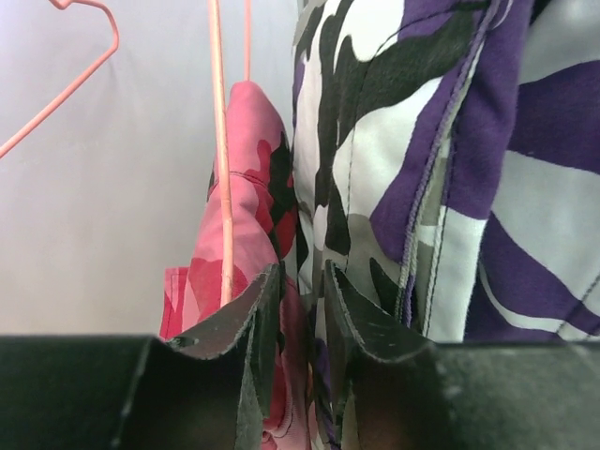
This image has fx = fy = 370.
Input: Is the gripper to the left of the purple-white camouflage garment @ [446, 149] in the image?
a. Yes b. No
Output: a
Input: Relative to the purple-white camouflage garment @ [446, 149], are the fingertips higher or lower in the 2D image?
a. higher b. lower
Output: b
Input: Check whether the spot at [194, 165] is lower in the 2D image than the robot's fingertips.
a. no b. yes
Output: a
